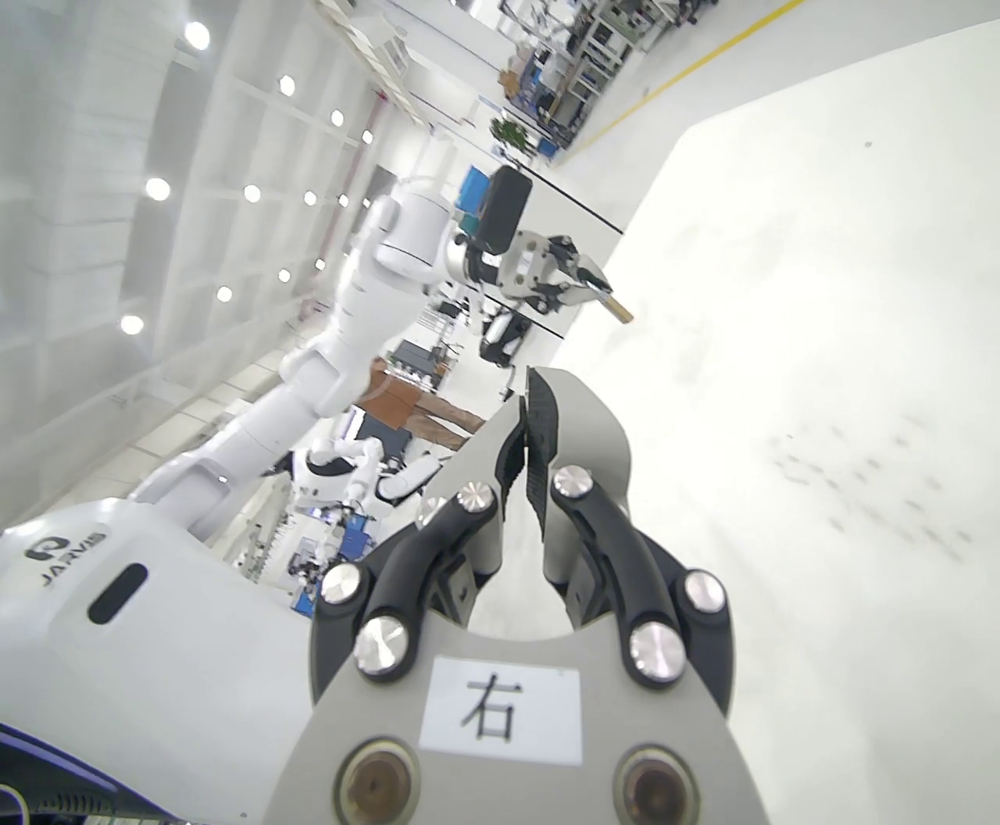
Q: What would a ruler say the white label seen at (x=484, y=708) is, lengthwise?
(A) 37 mm
(B) 23 mm
A: (B) 23 mm
Q: Camera distance of the white label seen at (x=484, y=708)?
(A) 75 mm
(B) 53 mm
A: (B) 53 mm
